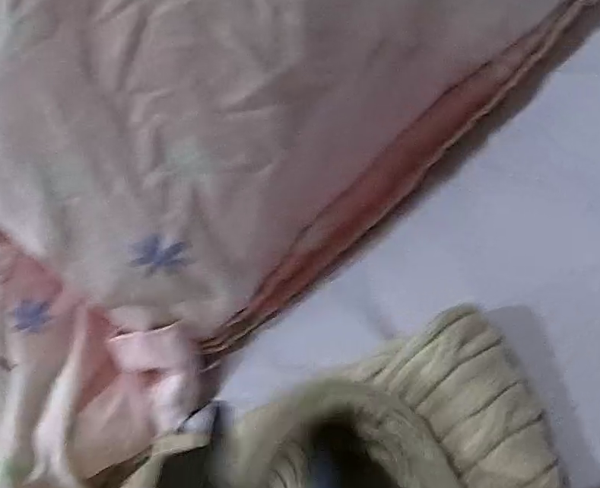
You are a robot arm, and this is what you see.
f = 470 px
Of the sweater located at (483, 415) and point (246, 189), the one nearer the lens is the sweater located at (483, 415).
The distance separating point (411, 368) and the sweater located at (483, 415) is roughly 24 mm.
A straight line from point (355, 17) to point (57, 98) would be 95 mm long.
Seen from the camera, point (57, 98) lies at a depth of 132 mm.
The distance from the camera to point (355, 17) is 120 mm.
A string stretched from point (435, 23) to point (195, 274) would measure 126 mm.
Looking at point (411, 368) and point (403, 112), the camera sits closer to point (411, 368).
